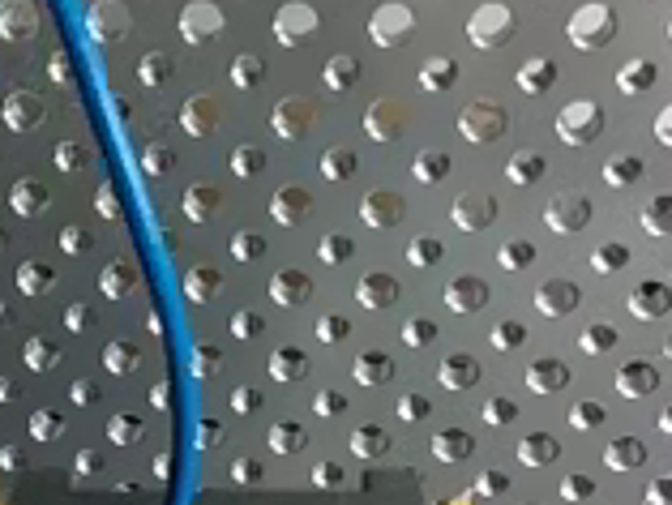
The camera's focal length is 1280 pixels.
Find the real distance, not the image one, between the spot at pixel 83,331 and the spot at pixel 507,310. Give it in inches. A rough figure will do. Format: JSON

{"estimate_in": 4}

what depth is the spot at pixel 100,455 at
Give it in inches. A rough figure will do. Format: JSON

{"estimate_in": 13}

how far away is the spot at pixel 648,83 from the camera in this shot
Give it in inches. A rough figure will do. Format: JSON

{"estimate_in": 11}

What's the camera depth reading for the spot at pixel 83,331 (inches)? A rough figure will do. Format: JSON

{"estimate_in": 12}

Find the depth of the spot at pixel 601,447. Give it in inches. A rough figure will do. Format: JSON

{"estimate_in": 12}

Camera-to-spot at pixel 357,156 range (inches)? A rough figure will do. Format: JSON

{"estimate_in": 11}

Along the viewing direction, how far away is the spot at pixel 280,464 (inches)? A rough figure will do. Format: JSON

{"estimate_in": 12}

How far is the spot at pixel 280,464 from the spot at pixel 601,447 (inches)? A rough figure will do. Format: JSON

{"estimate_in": 3}

